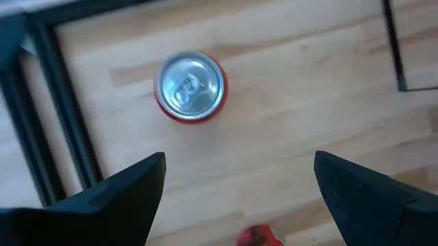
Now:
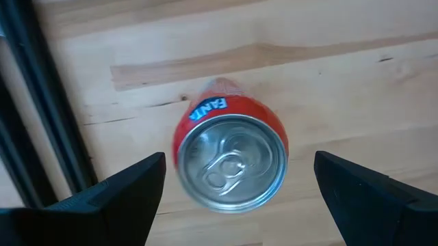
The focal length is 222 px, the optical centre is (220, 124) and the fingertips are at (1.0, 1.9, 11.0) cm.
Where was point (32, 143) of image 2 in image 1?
[46, 135]
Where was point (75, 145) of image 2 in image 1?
[82, 131]
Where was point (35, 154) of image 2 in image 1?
[48, 146]
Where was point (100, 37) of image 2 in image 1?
[103, 50]
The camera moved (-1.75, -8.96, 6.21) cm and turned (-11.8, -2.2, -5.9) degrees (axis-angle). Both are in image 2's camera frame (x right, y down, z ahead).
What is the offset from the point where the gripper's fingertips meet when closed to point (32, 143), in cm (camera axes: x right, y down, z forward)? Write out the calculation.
Same point in image 1: (46, 135)
Lens distortion: small
Without the rotation = (46, 135) rotated by (11.8, 2.2, 5.9) degrees = (58, 72)
Parallax in y = 72 - 143 = -71 px
Pixels from centre = 72 - 124 = -52 px
Depth = (focal length × move down - pixels from centre × move ahead) / parallax = (222 × (-8.96) - (-52) × 6.21) / (-71) = (-1989.12 - (-322.92)) / (-71) = -1666.2 / (-71) = 23.5 cm
Right of the camera ≈ -20.2 cm
Down from the camera ≈ 2.0 cm
Offset = (right, down, depth) - fingertips = (-20.2, 2.0, 23.5) - (1.0, 1.9, 11.0) = (-21.2, 0.1, 12.5) cm
Is that point where the fingertips would close? no
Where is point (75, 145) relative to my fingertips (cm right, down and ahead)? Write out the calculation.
Same point in image 1: (82, 131)
Lens distortion: small
Without the rotation = (82, 131) rotated by (11.8, 2.2, 5.9) degrees = (93, 71)
Parallax in y = 71 - 145 = -74 px
Pixels from centre = 71 - 124 = -53 px
Depth = (focal length × move down - pixels from centre × move ahead) / parallax = (222 × (-8.96) - (-53) × 6.21) / (-74) = (-1989.12 - (-329.13)) / (-74) = -1659.99 / (-74) = 22.4 cm
Right of the camera ≈ -14.8 cm
Down from the camera ≈ 2.2 cm
Offset = (right, down, depth) - fingertips = (-14.8, 2.2, 22.4) - (1.0, 1.9, 11.0) = (-15.8, 0.3, 11.4) cm
Is that point where the fingertips would close? no
